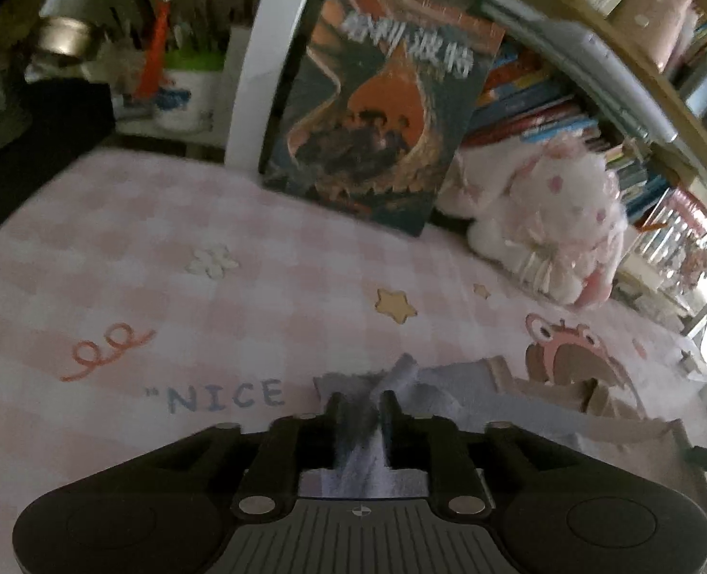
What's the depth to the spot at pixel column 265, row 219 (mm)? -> Roughly 303 mm
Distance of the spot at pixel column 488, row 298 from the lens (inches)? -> Roughly 12.9 in
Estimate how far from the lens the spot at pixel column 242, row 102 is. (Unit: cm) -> Roughly 31.1 cm
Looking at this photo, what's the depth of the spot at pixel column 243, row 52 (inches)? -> Roughly 12.9 in
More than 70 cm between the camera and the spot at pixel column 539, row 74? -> No
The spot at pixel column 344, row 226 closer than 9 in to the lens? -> No
